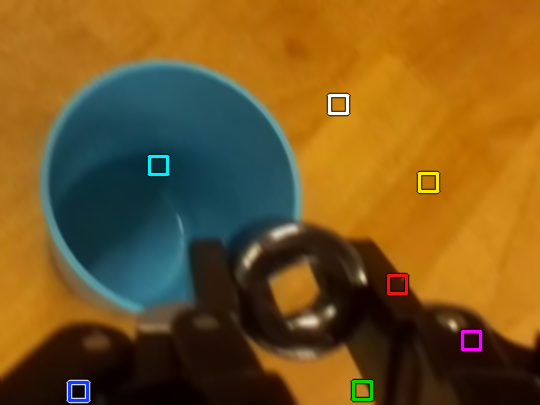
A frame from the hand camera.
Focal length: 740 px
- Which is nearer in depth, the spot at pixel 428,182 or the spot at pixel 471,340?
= spot at pixel 471,340
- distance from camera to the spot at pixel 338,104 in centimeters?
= 32.8
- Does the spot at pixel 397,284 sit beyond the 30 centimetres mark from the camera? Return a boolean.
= false
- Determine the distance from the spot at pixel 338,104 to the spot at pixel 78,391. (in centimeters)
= 24.2
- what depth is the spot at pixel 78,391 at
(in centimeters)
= 10.3
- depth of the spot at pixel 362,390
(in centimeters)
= 29.9
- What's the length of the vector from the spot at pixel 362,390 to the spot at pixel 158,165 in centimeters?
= 12.0
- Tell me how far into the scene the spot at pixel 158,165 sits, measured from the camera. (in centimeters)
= 26.6
